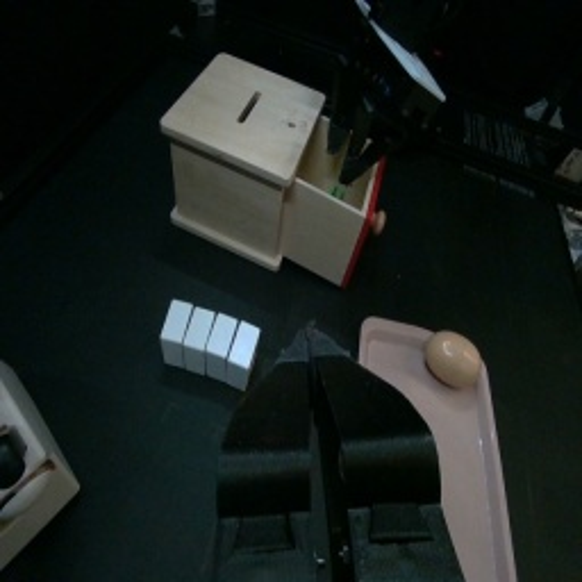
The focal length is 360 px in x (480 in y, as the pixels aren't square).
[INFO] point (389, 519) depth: 7 centimetres
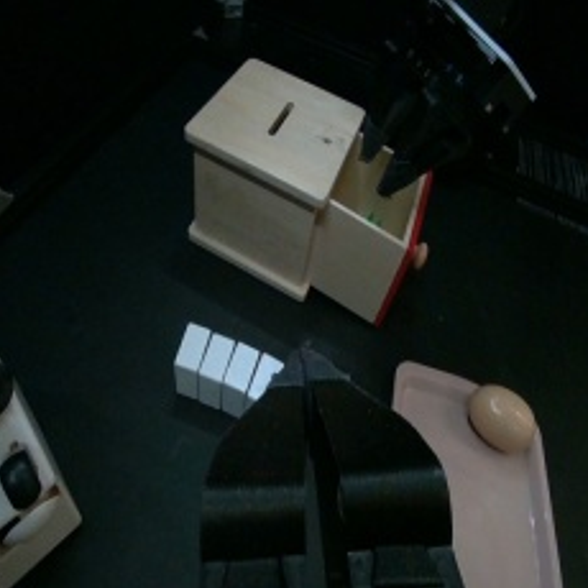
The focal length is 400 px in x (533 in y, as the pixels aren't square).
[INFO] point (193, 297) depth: 42 centimetres
